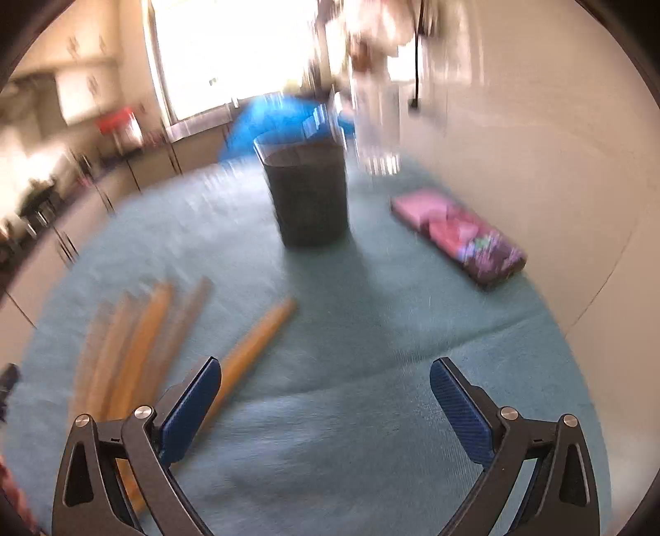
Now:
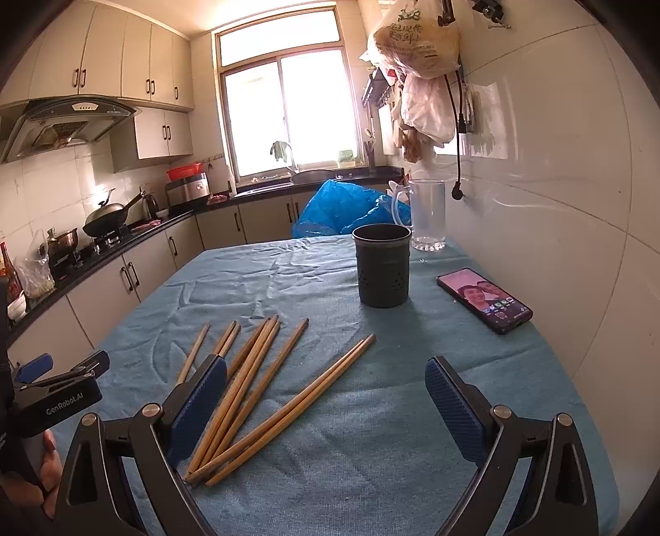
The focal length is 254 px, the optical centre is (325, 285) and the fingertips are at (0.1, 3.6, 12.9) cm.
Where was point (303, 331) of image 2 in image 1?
[203, 299]
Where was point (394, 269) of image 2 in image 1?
[323, 198]
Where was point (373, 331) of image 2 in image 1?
[293, 291]
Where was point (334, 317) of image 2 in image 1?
[246, 273]
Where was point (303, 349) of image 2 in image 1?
[199, 330]
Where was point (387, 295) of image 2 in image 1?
[315, 233]
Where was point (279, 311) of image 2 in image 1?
[181, 273]
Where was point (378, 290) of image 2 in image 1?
[300, 228]
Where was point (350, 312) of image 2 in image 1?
[267, 263]
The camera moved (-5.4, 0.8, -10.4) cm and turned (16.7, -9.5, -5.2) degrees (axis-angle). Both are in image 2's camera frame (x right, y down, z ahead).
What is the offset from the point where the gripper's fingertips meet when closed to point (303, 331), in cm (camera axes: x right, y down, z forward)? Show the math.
In image 1: (203, 299)
Lens distortion: too large to triangulate
Estimated depth ~ 32.7 cm
Right of the camera = (x - centre x) * depth / focal length = (303 - 325) * 32.7 / 254 = -2.8 cm
Down from the camera = (y - centre y) * depth / focal length = (331 - 285) * 32.7 / 254 = 5.9 cm
Offset = (right, down, depth) - fingertips = (-2.8, 5.9, 32.7) - (0.1, 3.6, 12.9) = (-2.9, 2.3, 19.8) cm
Between the fingers? no
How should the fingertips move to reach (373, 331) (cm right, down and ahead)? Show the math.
In image 1: (293, 291)
Lens distortion: small
Corrected for the turn = (293, 291) rotated by (-16.7, 9.5, 5.2) degrees = (331, 366)
Shift in x = 331 - 373 = -42 px
Pixels from centre = 331 - 325 = 6 px
Depth = (focal length * move right - pixels from centre * move ahead) / shift = (254 * (-5.4) - 6 * (-10.4)) / (-42) = (-1371.6 - (-62.4)) / (-42) = -1309.2 / (-42) = 31.2 cm
Right of the camera ~ 6.0 cm
Down from the camera ~ 5.8 cm
Offset = (right, down, depth) - fingertips = (6.0, 5.8, 31.2) - (0.1, 3.6, 12.9) = (5.9, 2.2, 18.3) cm
Between the fingers? no
